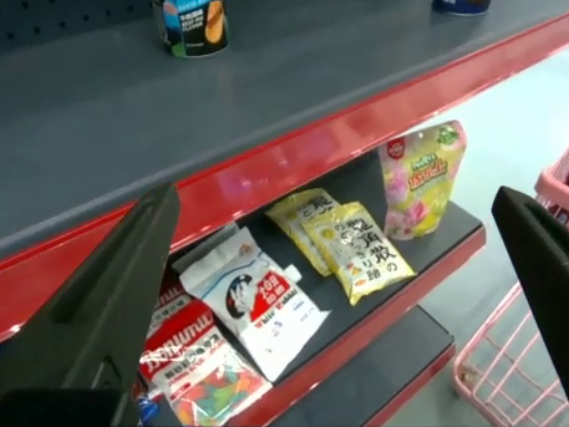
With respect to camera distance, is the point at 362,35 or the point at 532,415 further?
the point at 532,415

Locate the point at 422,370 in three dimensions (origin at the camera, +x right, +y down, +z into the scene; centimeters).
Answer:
(33.7, 38.4, 96.4)

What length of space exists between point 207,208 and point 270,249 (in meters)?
0.470

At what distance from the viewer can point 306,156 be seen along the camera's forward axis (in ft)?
1.023

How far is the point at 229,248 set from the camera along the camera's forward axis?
686 millimetres

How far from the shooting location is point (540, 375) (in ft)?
3.447

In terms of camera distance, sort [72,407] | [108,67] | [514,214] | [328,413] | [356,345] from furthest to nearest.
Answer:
[328,413]
[356,345]
[108,67]
[514,214]
[72,407]

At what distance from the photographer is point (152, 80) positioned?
0.373 m

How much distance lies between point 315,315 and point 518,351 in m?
0.793

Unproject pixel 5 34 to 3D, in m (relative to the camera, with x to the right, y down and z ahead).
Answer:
(-0.285, -0.184, 0.432)

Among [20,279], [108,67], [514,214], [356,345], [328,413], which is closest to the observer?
[514,214]

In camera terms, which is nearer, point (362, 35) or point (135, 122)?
point (135, 122)

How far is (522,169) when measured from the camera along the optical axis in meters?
1.732

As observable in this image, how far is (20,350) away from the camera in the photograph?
73 millimetres

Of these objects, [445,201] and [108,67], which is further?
[445,201]

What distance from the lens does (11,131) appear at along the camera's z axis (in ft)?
1.075

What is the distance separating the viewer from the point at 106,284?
87 millimetres

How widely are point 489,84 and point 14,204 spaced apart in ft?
1.407

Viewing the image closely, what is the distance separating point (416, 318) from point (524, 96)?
1.758 metres

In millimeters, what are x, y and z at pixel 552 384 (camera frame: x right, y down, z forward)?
(717, 457, 1034)

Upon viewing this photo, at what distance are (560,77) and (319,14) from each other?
2.507 m

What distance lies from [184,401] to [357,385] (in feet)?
1.716

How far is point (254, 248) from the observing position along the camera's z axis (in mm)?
694
